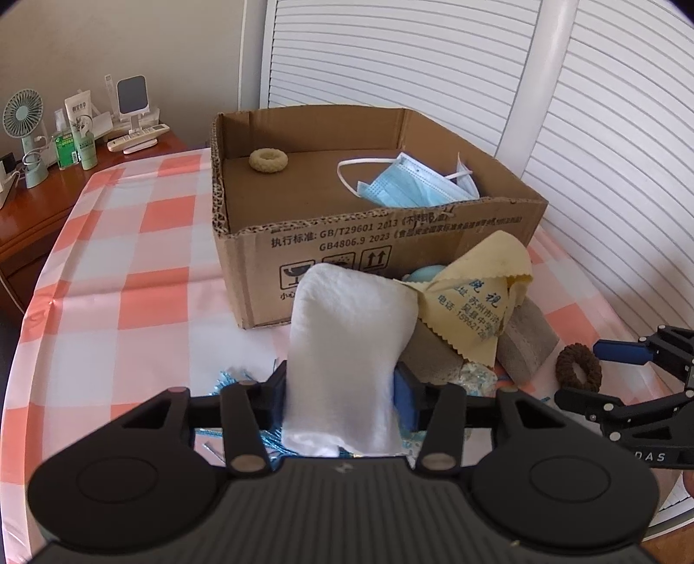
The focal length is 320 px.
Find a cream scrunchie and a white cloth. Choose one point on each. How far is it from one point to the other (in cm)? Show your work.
Cream scrunchie: pixel (268, 161), depth ~ 31.4 cm
White cloth: pixel (352, 322), depth ~ 15.2 cm
Gap across the image ~ 17.2 cm
Depth gap = 31.4 - 15.2 = 16.2 cm
Total distance = sqrt(gap across the image**2 + depth gap**2) = sqrt(17.2**2 + 16.2**2) = 23.6 cm
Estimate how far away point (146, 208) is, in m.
0.281
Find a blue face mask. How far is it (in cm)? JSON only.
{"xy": [408, 183], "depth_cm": 26.5}
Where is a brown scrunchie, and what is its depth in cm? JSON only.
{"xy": [577, 353], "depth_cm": 20.0}
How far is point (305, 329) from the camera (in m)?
0.144
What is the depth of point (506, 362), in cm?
20.1
